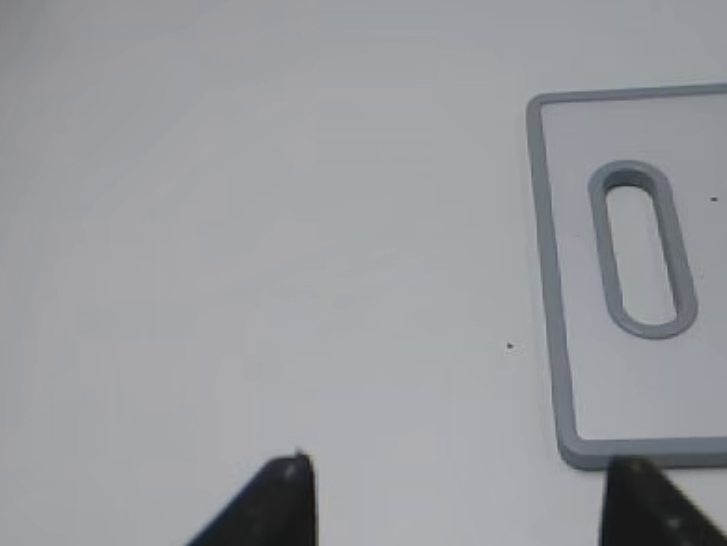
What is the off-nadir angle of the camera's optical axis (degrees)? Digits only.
40

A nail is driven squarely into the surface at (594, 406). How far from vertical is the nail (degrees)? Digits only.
1

